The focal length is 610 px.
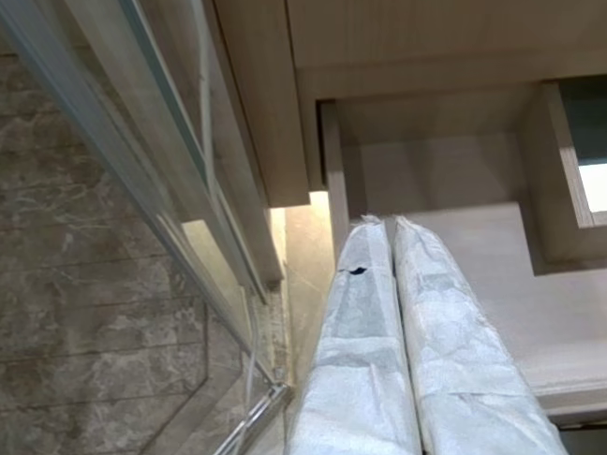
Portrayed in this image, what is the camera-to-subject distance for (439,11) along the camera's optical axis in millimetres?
535

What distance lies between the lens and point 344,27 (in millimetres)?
546

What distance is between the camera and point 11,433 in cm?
91.3

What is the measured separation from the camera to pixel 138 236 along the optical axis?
1.038 meters

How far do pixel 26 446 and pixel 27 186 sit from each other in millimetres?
448

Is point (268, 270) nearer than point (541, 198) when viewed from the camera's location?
No

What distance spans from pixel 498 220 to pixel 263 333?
401 millimetres

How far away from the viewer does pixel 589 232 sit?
653 millimetres

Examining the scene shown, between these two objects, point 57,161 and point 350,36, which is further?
point 57,161

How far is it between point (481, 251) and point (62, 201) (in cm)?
72.7

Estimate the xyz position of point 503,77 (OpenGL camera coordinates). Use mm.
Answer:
(211, 158, -638)

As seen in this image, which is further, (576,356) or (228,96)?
(576,356)

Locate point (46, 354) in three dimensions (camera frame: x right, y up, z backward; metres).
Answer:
(-0.408, -0.203, -0.963)

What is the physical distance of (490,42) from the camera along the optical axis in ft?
1.896

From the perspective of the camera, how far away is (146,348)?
0.963 metres

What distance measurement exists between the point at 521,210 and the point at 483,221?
52 millimetres

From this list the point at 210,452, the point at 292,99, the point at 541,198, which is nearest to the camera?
the point at 292,99

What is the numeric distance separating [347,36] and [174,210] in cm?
24.5

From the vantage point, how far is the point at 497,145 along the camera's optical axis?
802 millimetres

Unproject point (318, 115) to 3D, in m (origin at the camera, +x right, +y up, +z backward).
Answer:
(0.018, 0.130, -0.716)

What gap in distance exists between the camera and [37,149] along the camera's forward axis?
1121 mm

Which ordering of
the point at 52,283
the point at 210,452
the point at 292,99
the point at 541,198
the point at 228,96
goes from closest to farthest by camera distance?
the point at 228,96
the point at 292,99
the point at 541,198
the point at 210,452
the point at 52,283

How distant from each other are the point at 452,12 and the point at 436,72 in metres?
0.092
